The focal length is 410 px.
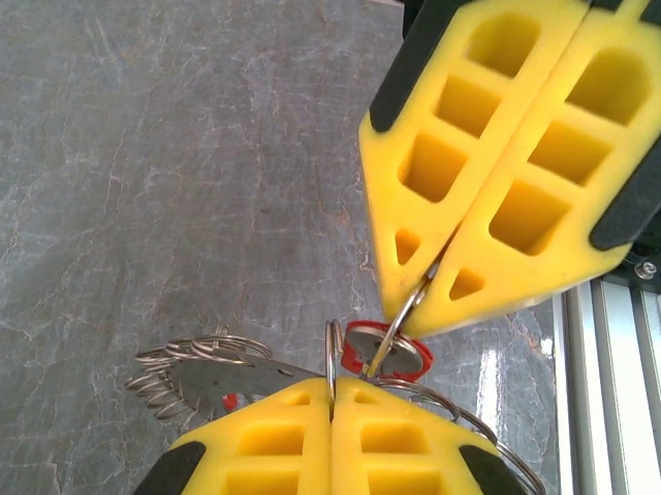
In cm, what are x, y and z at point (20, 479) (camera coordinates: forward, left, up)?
(22.1, 16.7, -12.6)

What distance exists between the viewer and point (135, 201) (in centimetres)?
32.5

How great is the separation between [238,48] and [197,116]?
0.374ft

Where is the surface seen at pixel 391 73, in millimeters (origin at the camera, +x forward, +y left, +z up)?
(76, -12, 33)

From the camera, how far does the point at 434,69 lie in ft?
0.24

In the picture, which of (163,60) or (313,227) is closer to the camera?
(313,227)

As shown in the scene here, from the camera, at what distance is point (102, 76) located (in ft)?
1.32

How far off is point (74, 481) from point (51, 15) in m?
0.49

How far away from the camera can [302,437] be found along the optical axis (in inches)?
2.76

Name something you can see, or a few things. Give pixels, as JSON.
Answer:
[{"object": "thin wire ring", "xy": [332, 351]}, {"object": "red-headed key", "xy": [354, 356]}]

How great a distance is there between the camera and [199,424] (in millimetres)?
241

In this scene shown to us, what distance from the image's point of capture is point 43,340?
26.1cm

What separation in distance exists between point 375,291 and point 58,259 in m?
0.23

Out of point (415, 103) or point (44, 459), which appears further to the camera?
point (44, 459)

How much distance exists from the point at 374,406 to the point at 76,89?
0.44 meters

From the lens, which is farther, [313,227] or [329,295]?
[313,227]

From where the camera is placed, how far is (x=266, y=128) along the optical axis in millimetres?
378

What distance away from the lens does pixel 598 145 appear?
6.6 centimetres
